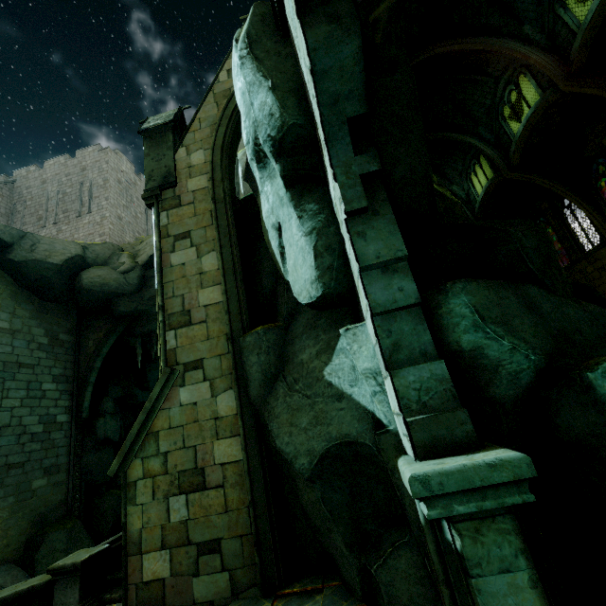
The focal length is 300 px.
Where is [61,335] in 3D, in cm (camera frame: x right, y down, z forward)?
(-1490, 201, 1866)

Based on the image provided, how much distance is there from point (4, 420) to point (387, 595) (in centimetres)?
1899

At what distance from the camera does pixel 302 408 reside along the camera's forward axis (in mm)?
5004

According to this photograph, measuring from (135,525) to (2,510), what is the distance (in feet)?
46.0

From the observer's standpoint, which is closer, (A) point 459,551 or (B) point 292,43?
(A) point 459,551

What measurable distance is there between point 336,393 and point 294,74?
4858mm

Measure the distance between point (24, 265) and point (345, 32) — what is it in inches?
796

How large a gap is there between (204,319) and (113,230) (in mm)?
21977

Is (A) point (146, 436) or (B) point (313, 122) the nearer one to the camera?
(B) point (313, 122)

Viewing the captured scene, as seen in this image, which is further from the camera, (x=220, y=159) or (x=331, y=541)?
(x=220, y=159)

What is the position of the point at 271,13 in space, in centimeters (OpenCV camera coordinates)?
(-52, -471, 494)

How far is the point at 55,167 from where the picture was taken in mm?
27047

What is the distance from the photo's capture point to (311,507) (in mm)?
4684

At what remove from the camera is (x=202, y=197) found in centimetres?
789

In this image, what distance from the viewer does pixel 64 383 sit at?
18.1 m

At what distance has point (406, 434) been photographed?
118 inches

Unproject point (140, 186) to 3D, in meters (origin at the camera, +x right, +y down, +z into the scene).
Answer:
(-16.17, -11.64, 30.17)

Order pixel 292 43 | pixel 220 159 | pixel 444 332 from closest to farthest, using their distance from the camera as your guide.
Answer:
pixel 444 332
pixel 292 43
pixel 220 159

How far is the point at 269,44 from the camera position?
4742 millimetres

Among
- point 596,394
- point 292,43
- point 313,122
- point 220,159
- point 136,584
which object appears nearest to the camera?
point 596,394

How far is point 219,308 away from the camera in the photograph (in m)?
6.83

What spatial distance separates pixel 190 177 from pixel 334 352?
632 cm

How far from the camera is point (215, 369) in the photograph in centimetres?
641
